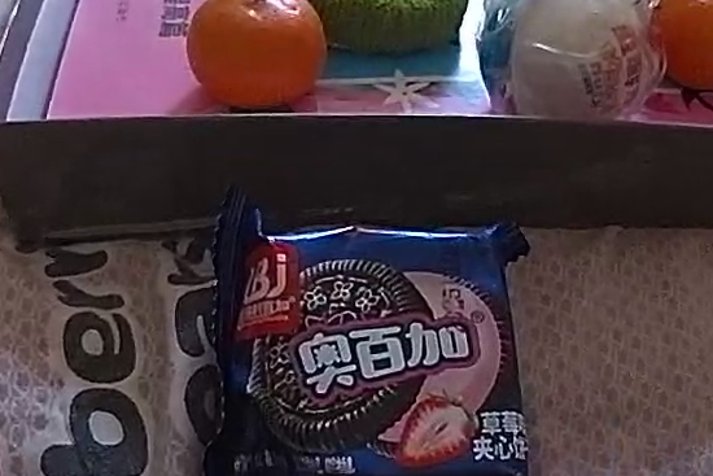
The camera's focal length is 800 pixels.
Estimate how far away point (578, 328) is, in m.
0.189
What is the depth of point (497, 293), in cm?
16.2
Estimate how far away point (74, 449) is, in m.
0.154
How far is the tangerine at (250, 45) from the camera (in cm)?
21.9
